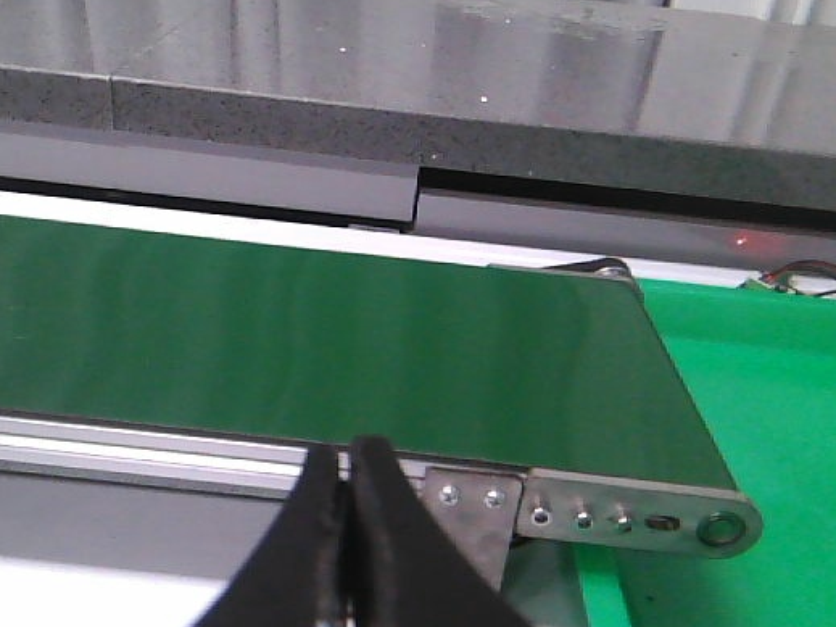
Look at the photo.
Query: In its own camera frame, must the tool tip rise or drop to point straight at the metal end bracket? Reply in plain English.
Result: To line up on the metal end bracket, the camera view shows the gripper should go down.
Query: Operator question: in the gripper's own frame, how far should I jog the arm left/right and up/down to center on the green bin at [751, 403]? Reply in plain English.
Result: To center the green bin at [751, 403] on the tool axis, the gripper moves 220 millimetres to the right and 144 millimetres down.
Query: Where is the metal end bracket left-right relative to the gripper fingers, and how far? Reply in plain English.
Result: The left-right offset of the metal end bracket with respect to the end effector is 86 millimetres to the right.
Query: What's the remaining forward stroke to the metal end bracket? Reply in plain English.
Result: The axial distance from the jaws to the metal end bracket is 131 millimetres.
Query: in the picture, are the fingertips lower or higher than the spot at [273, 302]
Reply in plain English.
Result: In the picture, the fingertips appear lower than the spot at [273, 302].
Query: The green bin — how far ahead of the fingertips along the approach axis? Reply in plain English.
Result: The green bin lies ahead of the gripper tips, along the gripper axis, by 293 millimetres.
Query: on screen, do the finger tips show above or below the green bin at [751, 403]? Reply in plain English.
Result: In the image, the finger tips are below the green bin at [751, 403].
